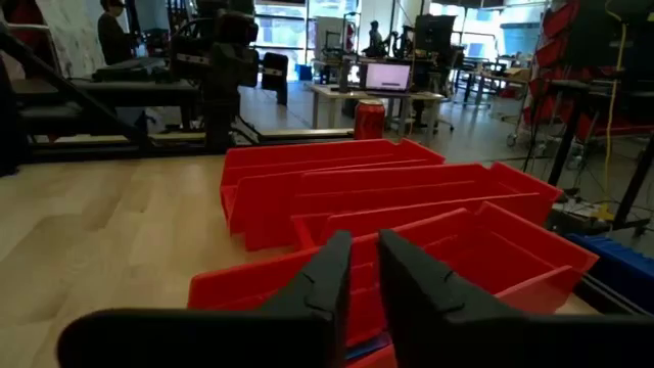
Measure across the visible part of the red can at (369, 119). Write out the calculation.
Actual span ≈ 6.4 cm
Opposite edges: (355, 119), (384, 119)
Span in pixels = 384 - 355 = 29 px
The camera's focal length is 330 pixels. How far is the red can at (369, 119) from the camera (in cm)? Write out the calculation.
Distance = focal length × actual span / span in pixels = 330 × 6.4 / 29 = 72.8 cm
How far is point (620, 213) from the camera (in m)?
2.114
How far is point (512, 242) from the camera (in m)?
0.302
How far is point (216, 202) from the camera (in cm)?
50.8
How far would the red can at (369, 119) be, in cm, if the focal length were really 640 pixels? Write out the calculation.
Distance = focal length × actual span / span in pixels = 640 × 6.4 / 29 = 141.2 cm
